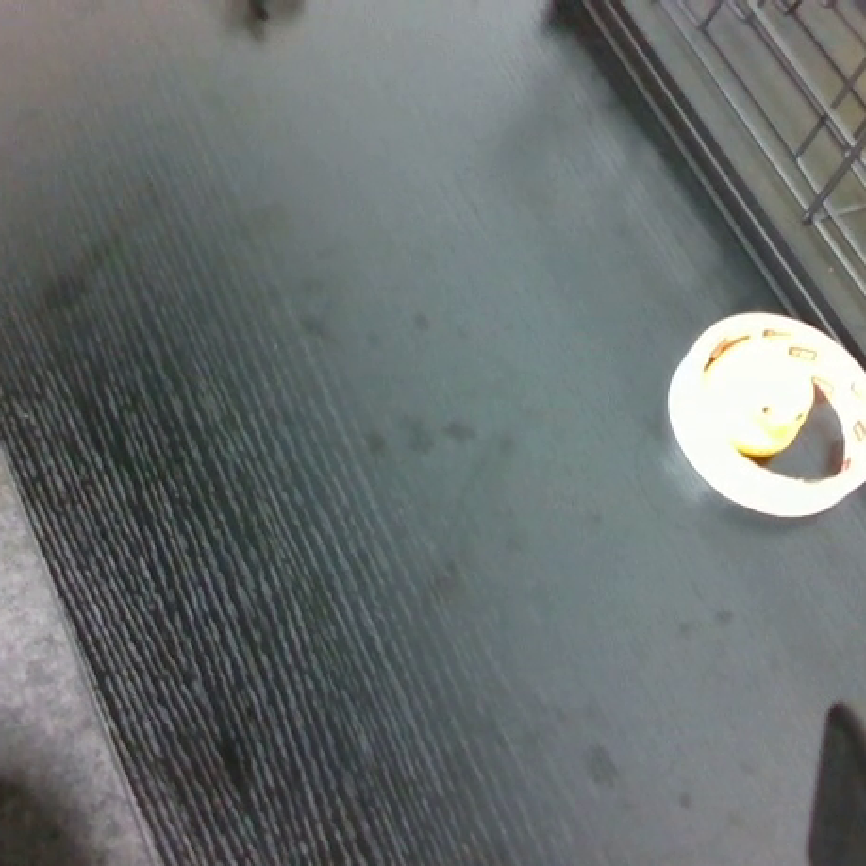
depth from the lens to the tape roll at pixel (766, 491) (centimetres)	48.0
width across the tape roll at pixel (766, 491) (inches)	3.6
